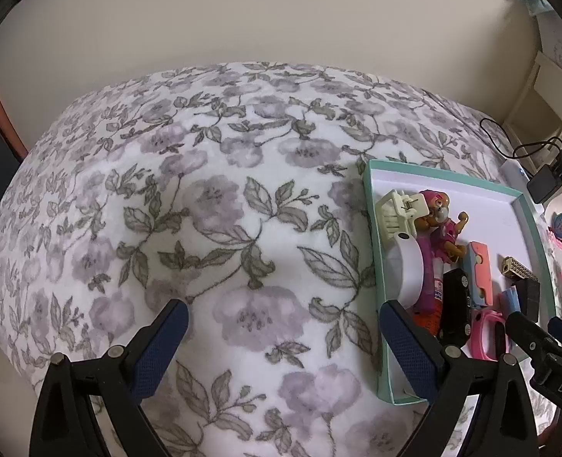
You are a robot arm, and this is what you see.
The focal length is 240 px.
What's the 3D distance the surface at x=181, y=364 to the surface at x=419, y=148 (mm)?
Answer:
382 mm
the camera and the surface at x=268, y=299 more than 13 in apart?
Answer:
no
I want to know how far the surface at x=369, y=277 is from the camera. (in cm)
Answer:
20 cm
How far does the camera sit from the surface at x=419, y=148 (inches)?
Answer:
11 in
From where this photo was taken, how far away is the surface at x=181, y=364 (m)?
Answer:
0.16 m
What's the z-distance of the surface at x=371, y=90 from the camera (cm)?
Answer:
36 cm
